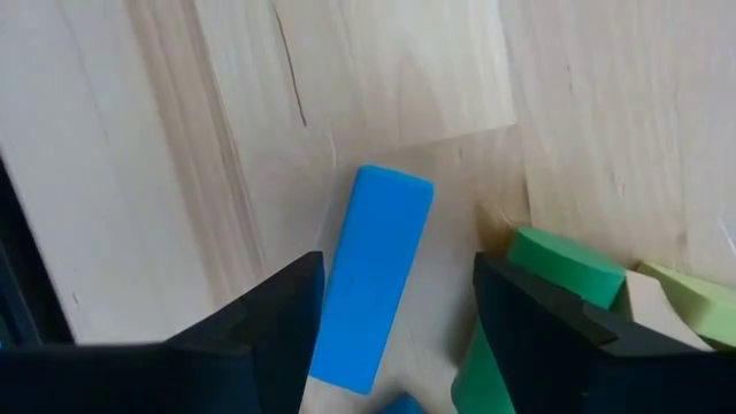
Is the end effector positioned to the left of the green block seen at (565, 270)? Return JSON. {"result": true}
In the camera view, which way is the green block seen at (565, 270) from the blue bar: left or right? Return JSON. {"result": "right"}
